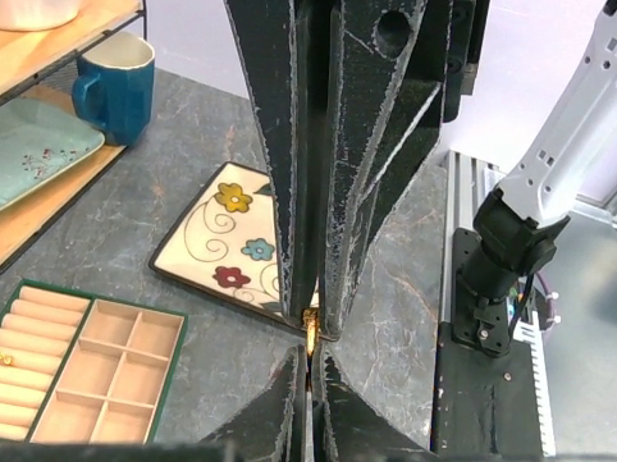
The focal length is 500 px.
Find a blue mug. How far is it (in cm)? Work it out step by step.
Position in the image: (112, 94)
Edges: (107, 143), (118, 32)
Apparent span = √((118 − 107)² + (143 − 32)²) = 112 px
Actual span ≈ 12.4 cm
Distance = focal length × actual span ÷ apparent span = 500 × 12.4 ÷ 112 = 55.4 cm
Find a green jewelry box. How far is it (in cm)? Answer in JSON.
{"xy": [72, 366], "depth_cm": 43.4}
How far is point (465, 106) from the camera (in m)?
0.790
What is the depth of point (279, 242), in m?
0.137
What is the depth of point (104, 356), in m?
0.448
